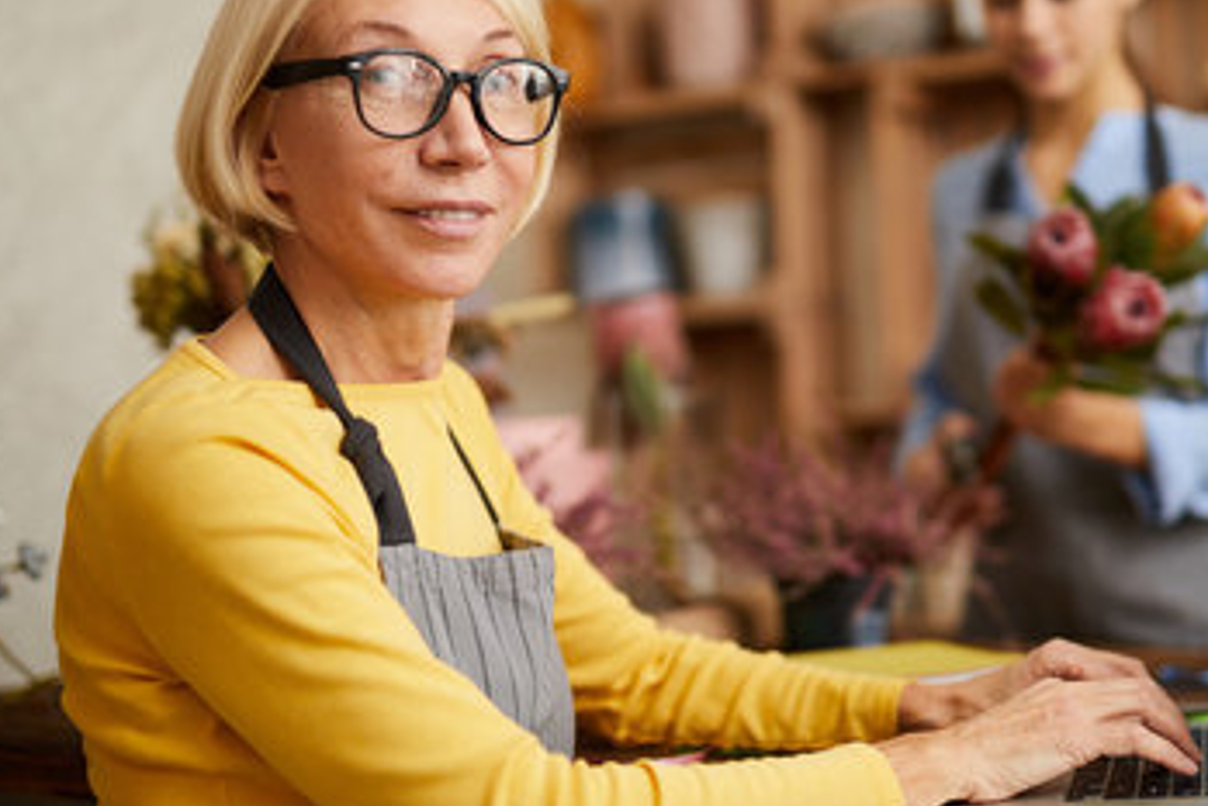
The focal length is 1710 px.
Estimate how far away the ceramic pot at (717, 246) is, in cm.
412.9
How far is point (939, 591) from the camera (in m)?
2.129
